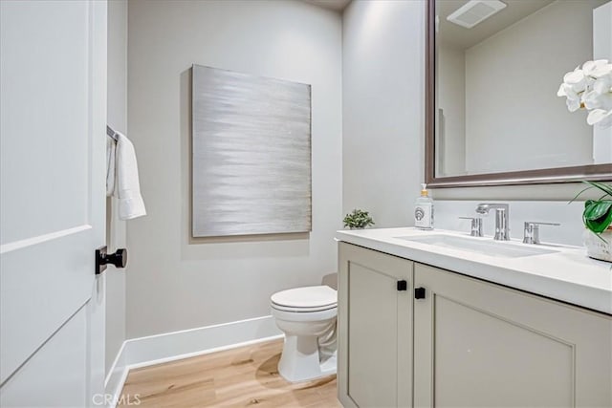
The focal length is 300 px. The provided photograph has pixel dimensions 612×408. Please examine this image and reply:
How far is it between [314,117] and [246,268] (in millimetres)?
1301

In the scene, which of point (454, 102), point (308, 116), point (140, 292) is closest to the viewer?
point (454, 102)

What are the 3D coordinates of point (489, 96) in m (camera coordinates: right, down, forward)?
(0.83, -0.49, 1.36)

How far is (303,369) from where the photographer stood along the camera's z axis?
1.75m

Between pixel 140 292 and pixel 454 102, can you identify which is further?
pixel 140 292

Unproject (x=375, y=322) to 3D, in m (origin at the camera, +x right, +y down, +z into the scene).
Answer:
(0.28, 0.48, 1.20)

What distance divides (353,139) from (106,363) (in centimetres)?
206

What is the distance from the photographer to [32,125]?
17.5 inches

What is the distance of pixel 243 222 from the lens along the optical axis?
2.14m

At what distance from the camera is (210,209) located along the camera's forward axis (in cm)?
204

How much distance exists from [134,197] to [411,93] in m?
1.60

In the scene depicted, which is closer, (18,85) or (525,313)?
(18,85)

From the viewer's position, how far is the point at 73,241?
22.3 inches

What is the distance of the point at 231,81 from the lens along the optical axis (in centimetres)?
210

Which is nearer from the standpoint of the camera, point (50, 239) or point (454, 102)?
point (50, 239)

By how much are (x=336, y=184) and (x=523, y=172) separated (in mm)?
1448

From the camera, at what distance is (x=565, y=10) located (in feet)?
3.62

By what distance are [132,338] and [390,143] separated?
205 centimetres

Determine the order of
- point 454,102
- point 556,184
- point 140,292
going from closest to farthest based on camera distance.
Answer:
point 556,184 → point 454,102 → point 140,292

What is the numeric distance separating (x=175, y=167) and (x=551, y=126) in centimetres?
200

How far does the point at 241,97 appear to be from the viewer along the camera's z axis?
213 cm

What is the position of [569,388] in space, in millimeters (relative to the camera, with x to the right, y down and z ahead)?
(536, 375, 608)

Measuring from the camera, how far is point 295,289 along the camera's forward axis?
196cm
